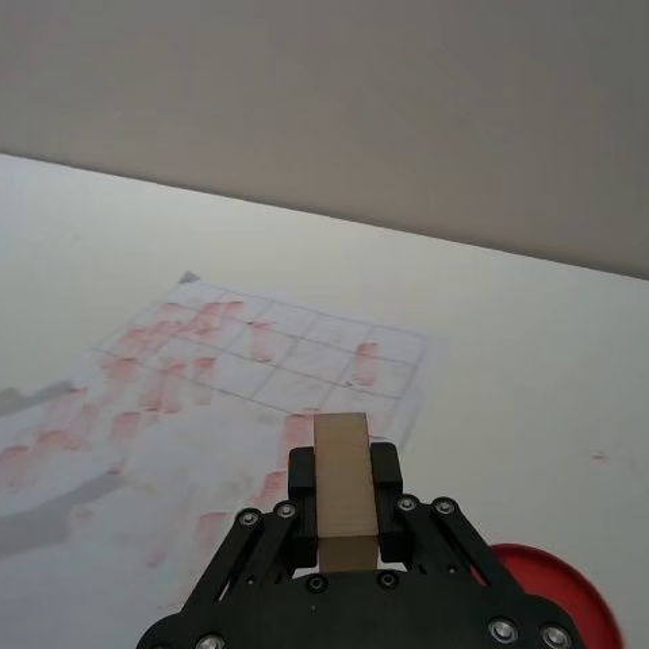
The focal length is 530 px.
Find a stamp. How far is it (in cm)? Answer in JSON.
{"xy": [344, 499], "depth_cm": 15.4}
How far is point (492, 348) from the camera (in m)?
0.347
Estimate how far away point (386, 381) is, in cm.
31.9
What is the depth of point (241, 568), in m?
0.130
